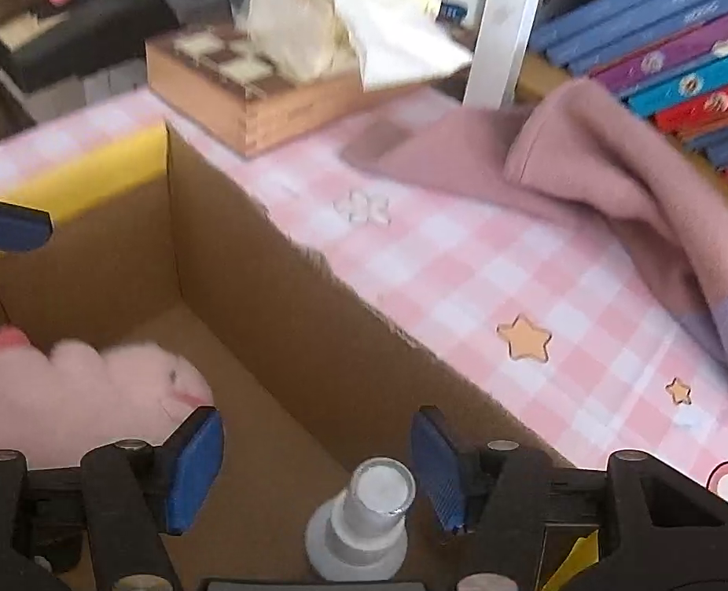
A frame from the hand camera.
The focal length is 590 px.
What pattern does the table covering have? It has a pink and white checked pattern with some stars on it.
How much farther than the point at (529,494) is the checked tabletop seen at (460,268) from the camera? 28.8 cm
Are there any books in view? Yes, there is a row of colourful books at the upper right.
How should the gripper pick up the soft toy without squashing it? Grip it gently around the body.
Check: the point at (579,552) nearer than 7 cm to camera? (Y/N) N
From the camera, how far is the point at (543,292)? 36.5 cm
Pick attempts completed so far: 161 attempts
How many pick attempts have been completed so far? So far, 161 pick attempts have been completed.
Depth to the point at (681,277), please. 35.6 cm
